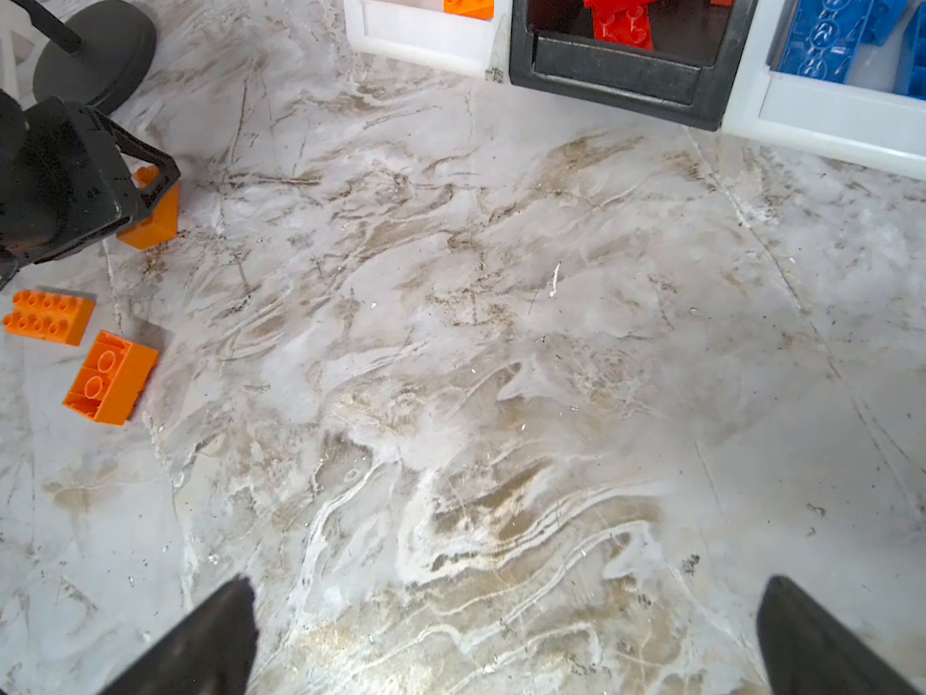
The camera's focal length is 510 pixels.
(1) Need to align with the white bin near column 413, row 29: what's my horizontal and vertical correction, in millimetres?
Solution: 54 mm left; 92 mm up.
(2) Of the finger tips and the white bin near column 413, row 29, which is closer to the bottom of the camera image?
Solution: The finger tips.
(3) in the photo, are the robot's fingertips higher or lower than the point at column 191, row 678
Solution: Higher.
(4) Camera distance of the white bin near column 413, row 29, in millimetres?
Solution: ~315 mm.
